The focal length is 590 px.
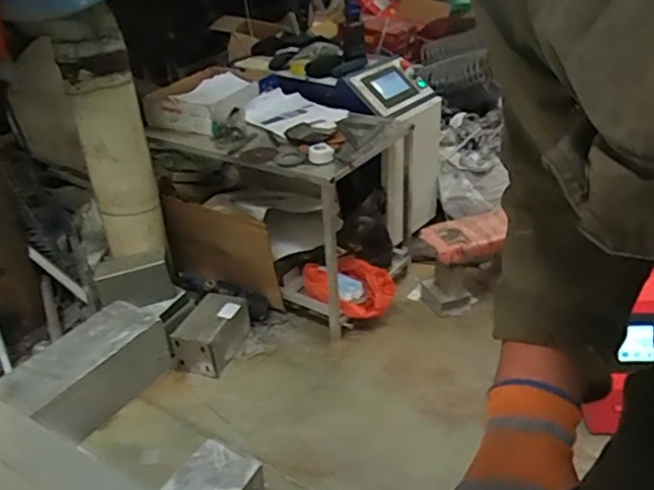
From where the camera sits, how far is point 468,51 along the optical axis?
268.9 centimetres

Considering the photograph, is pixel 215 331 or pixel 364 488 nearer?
pixel 364 488

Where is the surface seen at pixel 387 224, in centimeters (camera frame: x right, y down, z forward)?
(21.7, -7.3, 213.1)

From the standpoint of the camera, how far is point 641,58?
230mm

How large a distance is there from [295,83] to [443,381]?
3.861 ft

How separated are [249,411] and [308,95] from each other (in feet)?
3.80

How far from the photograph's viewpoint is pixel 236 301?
1.91 m

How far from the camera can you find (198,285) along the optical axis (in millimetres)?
2058

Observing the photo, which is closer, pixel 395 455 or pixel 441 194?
pixel 395 455

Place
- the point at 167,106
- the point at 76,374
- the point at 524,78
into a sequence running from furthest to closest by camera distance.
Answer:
the point at 167,106, the point at 76,374, the point at 524,78

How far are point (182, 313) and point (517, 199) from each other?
155.1cm

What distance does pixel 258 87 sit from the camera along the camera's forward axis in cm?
207.7

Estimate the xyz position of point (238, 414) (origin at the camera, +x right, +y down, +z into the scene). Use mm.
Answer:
(-253, 482, 1669)

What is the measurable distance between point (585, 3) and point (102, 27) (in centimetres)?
162.1

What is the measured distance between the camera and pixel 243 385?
5.722ft

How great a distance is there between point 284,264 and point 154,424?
26.33 inches

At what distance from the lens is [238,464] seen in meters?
0.82

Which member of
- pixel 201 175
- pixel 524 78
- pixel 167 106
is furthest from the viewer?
pixel 201 175

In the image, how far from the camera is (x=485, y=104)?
253.6 cm

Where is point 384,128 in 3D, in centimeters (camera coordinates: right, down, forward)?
(18.0, -36.6, 184.8)

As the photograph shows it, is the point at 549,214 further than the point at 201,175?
No

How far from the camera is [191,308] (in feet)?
6.25

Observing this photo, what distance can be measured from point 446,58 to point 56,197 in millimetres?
1788
